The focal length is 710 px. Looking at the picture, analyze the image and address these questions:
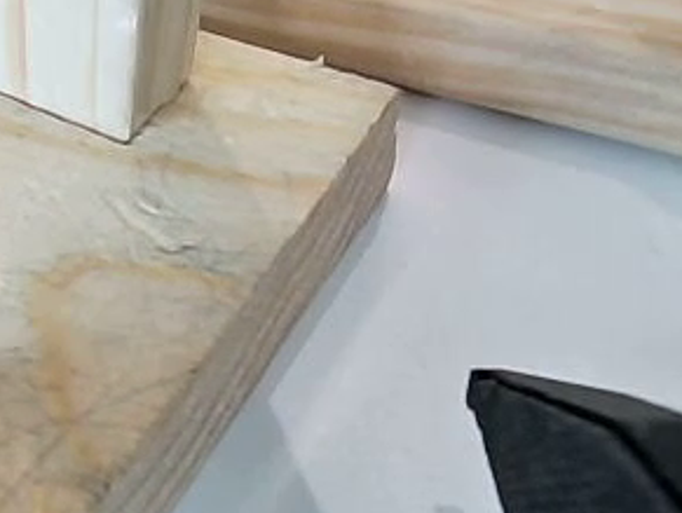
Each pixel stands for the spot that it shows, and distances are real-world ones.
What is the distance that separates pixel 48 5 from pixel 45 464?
71 millimetres

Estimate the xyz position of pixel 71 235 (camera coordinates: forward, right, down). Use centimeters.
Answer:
(10.0, -3.9, -0.3)

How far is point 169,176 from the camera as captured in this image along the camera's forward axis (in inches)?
4.30

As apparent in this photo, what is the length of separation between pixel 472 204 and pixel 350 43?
4.3 cm

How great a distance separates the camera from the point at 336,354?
0.394ft

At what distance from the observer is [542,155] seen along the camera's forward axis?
155 millimetres

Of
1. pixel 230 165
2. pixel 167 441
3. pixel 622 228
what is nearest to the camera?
pixel 167 441

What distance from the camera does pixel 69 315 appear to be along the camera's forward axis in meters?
0.091

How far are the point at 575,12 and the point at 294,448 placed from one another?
0.320 feet

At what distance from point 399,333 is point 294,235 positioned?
3.0 centimetres

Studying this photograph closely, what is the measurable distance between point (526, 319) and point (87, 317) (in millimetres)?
74

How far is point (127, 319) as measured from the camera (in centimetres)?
9.2

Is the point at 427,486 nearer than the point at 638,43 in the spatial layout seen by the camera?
Yes

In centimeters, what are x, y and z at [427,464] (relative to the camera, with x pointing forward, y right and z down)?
(10.9, 1.3, 3.2)

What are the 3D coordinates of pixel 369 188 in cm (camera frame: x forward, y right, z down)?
(13.3, 0.5, -1.2)

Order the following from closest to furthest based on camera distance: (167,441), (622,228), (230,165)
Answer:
(167,441) → (230,165) → (622,228)

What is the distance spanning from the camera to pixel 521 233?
141 mm

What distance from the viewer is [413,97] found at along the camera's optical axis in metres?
0.165

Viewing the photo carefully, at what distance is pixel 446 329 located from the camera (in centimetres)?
12.6

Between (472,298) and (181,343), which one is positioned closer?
(181,343)

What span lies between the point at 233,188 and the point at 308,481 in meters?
0.046

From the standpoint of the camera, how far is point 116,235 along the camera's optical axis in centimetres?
10.1

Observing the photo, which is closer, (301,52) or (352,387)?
(352,387)
